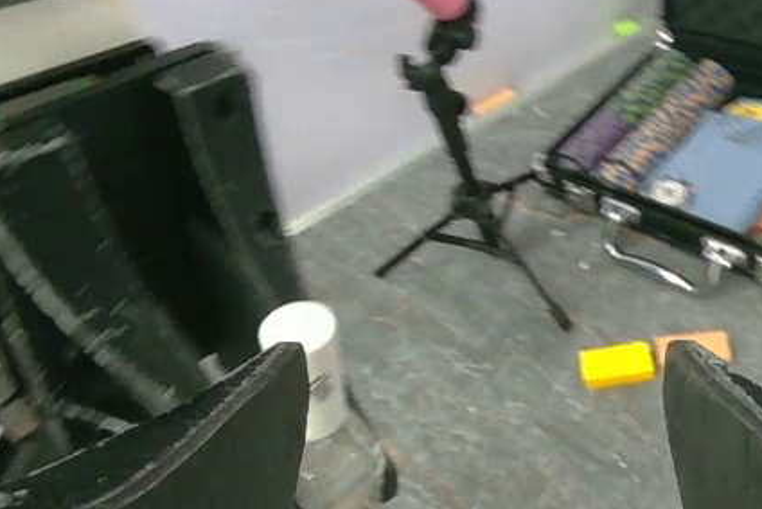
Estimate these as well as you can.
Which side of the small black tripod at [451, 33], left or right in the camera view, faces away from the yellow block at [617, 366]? Left.
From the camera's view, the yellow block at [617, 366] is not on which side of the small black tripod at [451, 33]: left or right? Left.
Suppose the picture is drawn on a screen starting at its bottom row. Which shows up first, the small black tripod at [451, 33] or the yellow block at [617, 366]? The yellow block.
